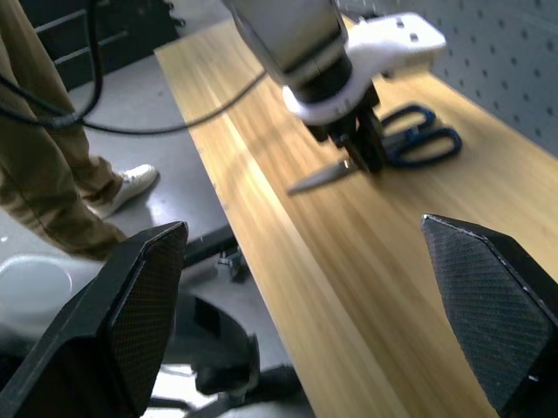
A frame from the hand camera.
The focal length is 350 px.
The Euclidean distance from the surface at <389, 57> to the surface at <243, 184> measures 18.6 cm.
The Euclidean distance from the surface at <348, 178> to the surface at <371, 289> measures 11.8 cm.
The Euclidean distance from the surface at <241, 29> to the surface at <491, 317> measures 20.4 cm.
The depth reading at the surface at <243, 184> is 36.8 cm.
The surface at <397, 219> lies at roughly 30.3 cm from the camera.
